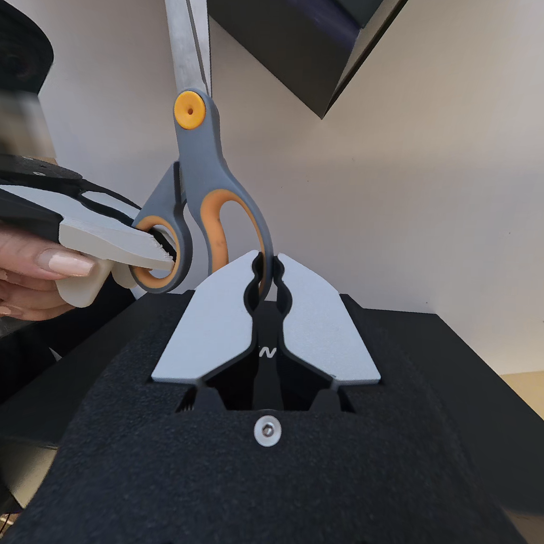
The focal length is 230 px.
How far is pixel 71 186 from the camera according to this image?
159 mm

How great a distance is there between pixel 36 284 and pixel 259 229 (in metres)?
0.155

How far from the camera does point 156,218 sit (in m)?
0.137

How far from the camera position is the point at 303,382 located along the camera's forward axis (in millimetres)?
69

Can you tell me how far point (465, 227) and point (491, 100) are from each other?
0.509 ft

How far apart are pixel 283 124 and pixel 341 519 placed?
361 mm

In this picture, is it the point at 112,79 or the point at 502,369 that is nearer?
the point at 112,79

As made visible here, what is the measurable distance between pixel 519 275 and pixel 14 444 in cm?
63.3

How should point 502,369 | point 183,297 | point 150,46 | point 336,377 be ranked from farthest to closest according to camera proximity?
point 502,369 → point 150,46 → point 183,297 → point 336,377

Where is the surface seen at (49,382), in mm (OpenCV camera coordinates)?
(-232, 115, 238)

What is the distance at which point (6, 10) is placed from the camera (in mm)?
118

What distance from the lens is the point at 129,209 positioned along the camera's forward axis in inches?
6.50

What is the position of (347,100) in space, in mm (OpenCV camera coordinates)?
(96, -219, 291)

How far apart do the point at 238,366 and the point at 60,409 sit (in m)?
0.258

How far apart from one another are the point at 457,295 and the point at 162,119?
525 millimetres

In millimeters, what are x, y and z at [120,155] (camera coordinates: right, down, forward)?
(-227, -176, 343)

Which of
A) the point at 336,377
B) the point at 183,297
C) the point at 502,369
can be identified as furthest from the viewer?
the point at 502,369

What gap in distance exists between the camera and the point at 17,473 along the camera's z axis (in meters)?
0.210

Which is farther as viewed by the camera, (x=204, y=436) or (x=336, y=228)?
(x=336, y=228)

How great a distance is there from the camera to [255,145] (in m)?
0.321

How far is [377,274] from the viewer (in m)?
0.376

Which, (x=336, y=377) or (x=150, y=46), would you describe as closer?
(x=336, y=377)

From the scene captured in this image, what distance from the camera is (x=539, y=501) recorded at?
16.8 centimetres
